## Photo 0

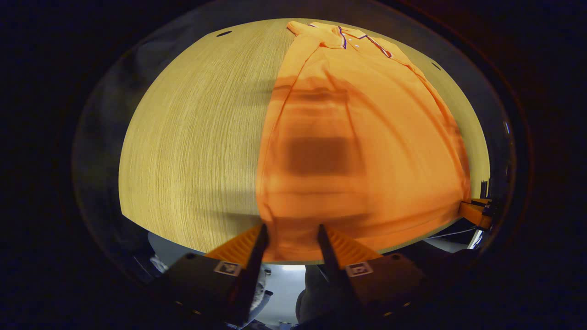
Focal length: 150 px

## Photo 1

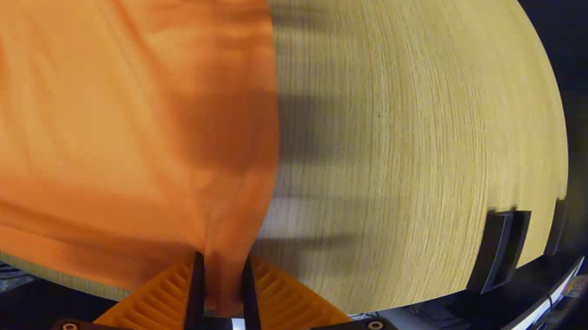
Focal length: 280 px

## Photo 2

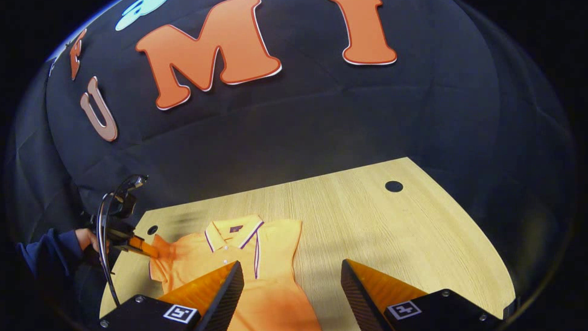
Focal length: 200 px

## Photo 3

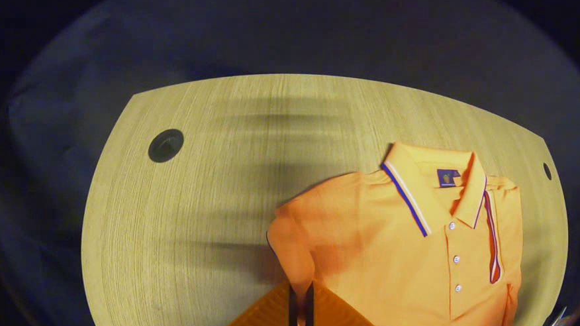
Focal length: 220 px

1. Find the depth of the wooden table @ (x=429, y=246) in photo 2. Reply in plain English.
Maybe 29.1 cm.
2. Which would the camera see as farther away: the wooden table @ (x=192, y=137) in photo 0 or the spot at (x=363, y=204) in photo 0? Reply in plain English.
The wooden table @ (x=192, y=137) in photo 0 is farther.
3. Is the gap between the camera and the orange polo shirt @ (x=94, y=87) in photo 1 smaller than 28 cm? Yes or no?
yes
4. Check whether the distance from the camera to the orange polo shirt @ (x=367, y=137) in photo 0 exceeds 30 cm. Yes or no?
no
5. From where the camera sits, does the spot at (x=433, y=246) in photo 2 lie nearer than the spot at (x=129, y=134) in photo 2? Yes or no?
yes
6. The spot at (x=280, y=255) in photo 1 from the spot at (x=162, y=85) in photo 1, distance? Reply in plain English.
Roughly 12.3 cm.
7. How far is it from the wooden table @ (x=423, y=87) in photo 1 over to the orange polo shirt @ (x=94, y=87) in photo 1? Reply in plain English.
~21.1 cm
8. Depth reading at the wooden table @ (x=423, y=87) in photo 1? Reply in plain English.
Approximately 17.2 cm.
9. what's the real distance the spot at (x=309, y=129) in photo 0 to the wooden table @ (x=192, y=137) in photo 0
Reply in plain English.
15.8 cm
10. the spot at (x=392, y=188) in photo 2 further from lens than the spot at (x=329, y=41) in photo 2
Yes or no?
yes
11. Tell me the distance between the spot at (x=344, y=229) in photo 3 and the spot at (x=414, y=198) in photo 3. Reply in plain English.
About 9.4 cm.
